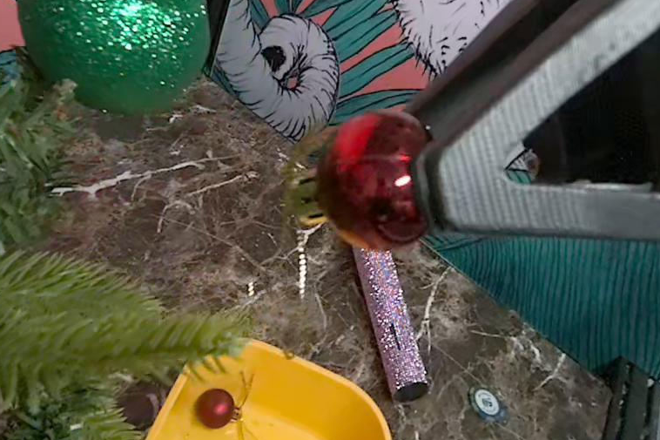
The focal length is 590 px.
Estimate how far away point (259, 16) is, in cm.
85.2
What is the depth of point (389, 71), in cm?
78.2
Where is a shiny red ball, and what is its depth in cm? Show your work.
Position in the image: (366, 175)
Edge pixels: (317, 180), (413, 180)
Apparent size = 413 − 317 = 96 px
Physical size ≈ 1.7 cm
Distance from the camera = focal length × physical size / apparent size = 590 × 1.7 / 96 = 10.4 cm
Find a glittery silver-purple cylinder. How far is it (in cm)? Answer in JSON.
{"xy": [377, 273], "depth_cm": 62.6}
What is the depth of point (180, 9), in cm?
18.3
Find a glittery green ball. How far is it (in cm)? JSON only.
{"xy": [116, 8], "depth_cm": 17.1}
